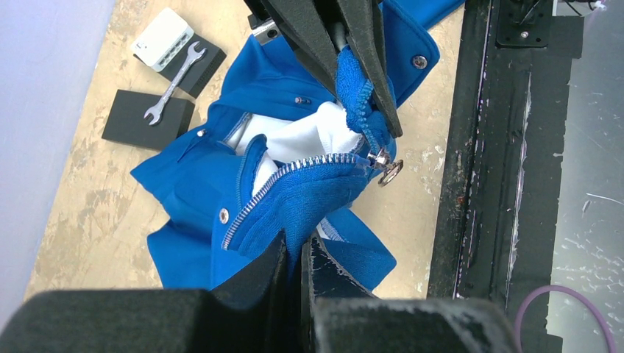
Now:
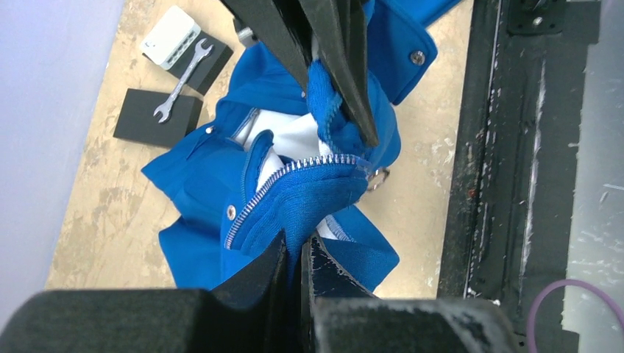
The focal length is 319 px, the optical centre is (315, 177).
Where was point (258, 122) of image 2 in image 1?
[250, 126]
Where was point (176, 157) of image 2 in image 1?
[167, 159]
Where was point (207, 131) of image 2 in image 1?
[199, 134]
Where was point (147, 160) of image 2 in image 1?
[136, 162]
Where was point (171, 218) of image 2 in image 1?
[160, 221]
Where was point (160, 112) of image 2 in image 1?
[150, 114]
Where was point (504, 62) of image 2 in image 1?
[492, 73]
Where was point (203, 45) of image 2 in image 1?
[196, 48]
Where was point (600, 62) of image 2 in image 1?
[582, 75]
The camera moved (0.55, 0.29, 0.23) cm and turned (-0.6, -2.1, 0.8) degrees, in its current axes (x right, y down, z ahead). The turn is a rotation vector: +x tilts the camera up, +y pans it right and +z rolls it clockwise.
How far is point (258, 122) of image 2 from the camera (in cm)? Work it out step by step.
Same point in image 1: (250, 126)
Lens distortion: small
Without the rotation = (250, 126) rotated by (0.6, 2.1, -0.8) degrees = (261, 124)
Disparity in x = 261 - 258 = 3 px, too small to triangulate
Depth by eye ≈ 54.2 cm
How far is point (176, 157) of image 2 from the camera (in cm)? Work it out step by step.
Same point in image 1: (167, 159)
Lens distortion: small
Without the rotation = (167, 159) rotated by (0.6, 2.1, -0.8) degrees = (181, 158)
Disparity in x = 181 - 176 = 5 px, too small to triangulate
Depth by eye ≈ 51.8 cm
